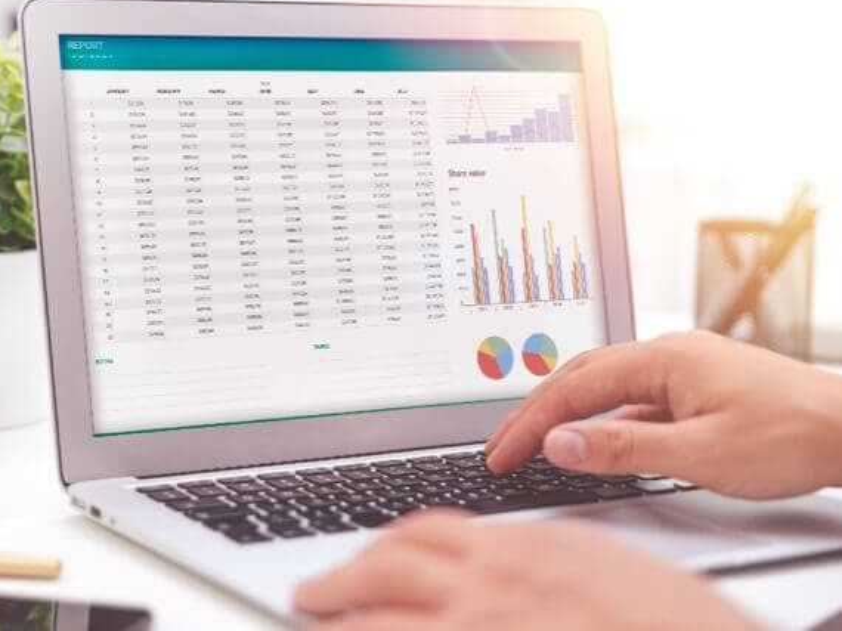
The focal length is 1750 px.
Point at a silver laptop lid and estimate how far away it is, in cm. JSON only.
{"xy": [315, 223], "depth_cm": 94.3}
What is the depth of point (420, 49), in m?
0.978
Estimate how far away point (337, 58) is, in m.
0.958
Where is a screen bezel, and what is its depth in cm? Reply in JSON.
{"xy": [276, 22], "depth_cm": 94.2}
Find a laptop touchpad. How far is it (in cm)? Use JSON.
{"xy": [668, 531], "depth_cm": 78.5}
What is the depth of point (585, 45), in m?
1.014
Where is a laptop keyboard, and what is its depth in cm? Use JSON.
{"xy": [384, 495], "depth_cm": 82.7}
